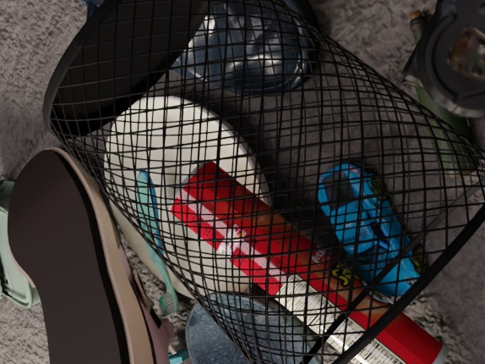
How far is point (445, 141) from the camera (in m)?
0.47
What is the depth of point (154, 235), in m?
0.66
